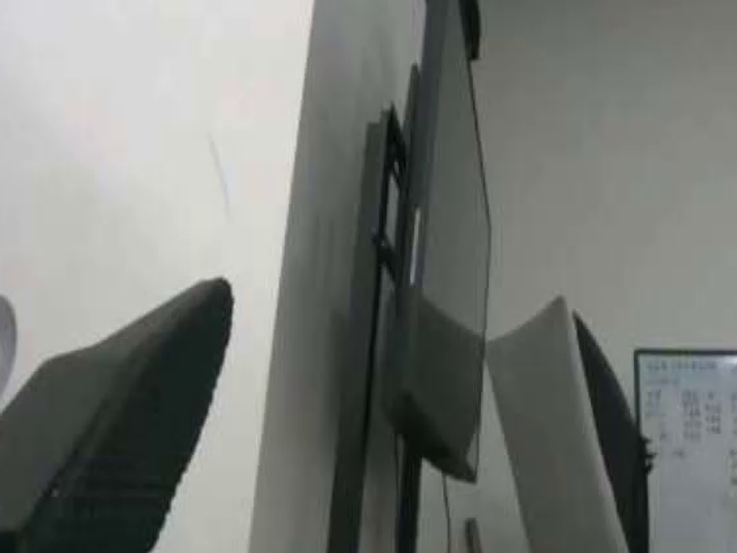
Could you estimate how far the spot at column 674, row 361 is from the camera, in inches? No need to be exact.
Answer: approx. 96 in
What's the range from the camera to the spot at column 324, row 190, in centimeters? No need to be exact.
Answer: approx. 114 cm
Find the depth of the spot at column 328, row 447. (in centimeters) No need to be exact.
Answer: approx. 119 cm
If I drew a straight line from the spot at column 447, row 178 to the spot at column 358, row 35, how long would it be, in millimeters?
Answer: approx. 422 mm
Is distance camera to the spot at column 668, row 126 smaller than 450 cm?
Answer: yes
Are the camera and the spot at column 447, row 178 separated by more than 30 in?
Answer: yes
